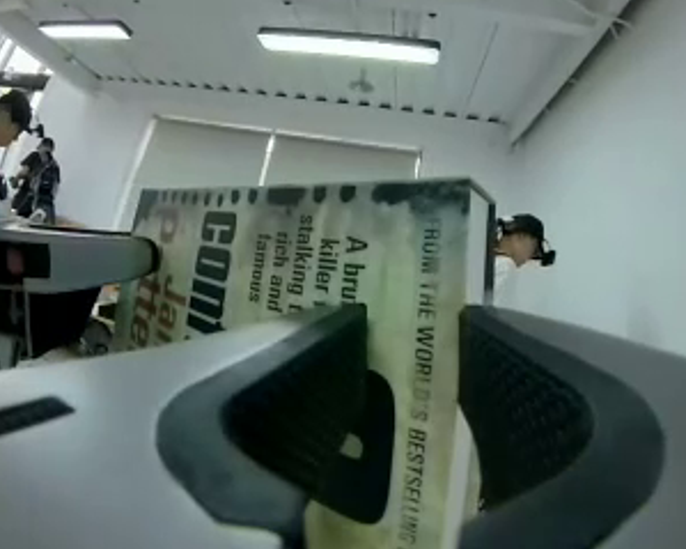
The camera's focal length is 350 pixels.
farther one between pixel (329, 63) and pixel (549, 88):
pixel (329, 63)
pixel (457, 44) z distance from camera (meters):
1.92
d(pixel (414, 76), pixel (549, 88)) (meters):
1.13
point-to-point distance pixel (161, 164)–pixel (336, 120) (meters):
2.18
dist pixel (664, 21) to pixel (329, 63) (meters):
2.45
closer to viewer pixel (336, 120) vs pixel (664, 21):
pixel (664, 21)
